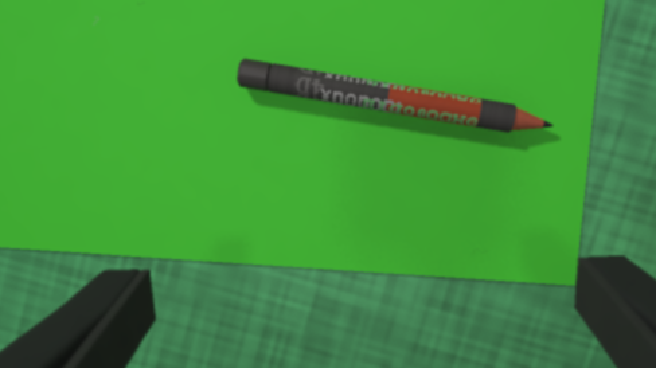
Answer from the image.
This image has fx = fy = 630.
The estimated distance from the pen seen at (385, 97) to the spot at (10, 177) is 15.0 centimetres.
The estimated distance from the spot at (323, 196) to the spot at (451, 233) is 5.2 centimetres.
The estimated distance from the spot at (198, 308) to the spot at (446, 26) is 14.7 centimetres.
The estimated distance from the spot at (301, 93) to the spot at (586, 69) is 10.7 centimetres.
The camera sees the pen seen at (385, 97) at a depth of 22.8 centimetres.
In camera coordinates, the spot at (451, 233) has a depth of 24.4 centimetres.
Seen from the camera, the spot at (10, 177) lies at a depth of 25.4 centimetres.
